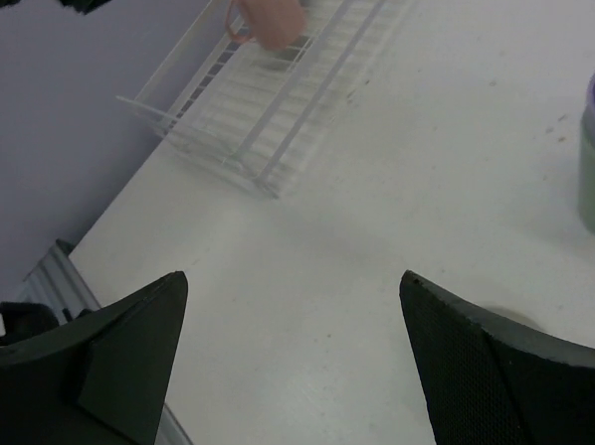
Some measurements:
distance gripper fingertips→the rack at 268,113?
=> My estimate: 34.6 centimetres.
